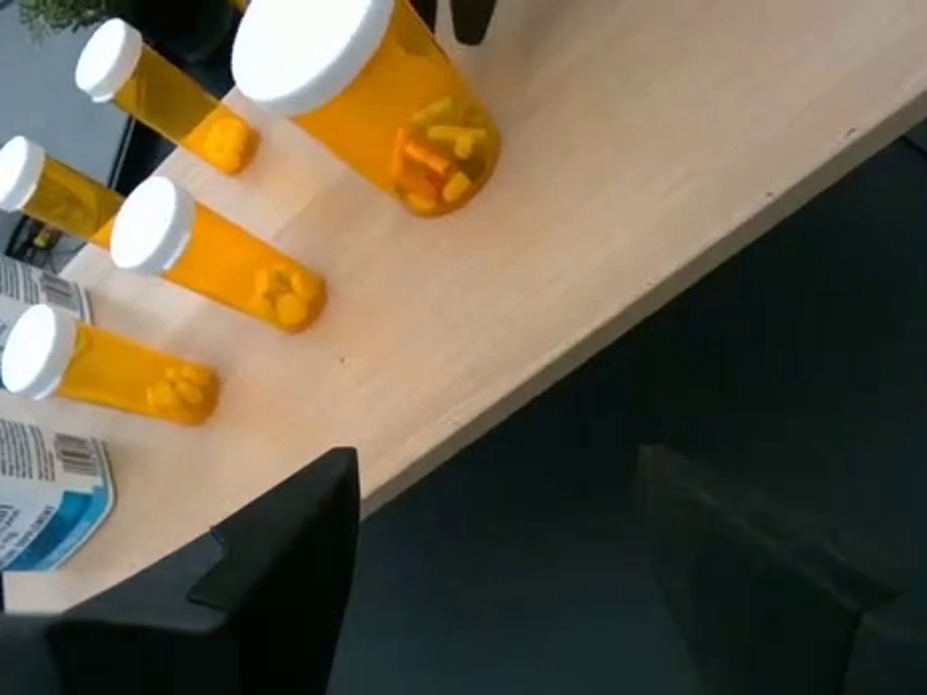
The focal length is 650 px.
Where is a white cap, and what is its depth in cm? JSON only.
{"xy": [307, 41], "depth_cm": 14.7}
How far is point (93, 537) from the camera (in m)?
0.24
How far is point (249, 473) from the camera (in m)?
0.21
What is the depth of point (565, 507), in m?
0.30
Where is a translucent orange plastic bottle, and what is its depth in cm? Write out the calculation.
Pixel: (73, 361)
Endpoints: (8, 342), (214, 410)
Size in pixels = √((214 - 8)² + (410 - 342)²) = 217 px
Actual size ≈ 6.5 cm
Depth = focal length × actual size / size in pixels = 650 × 6.5 / 217 = 19.5 cm
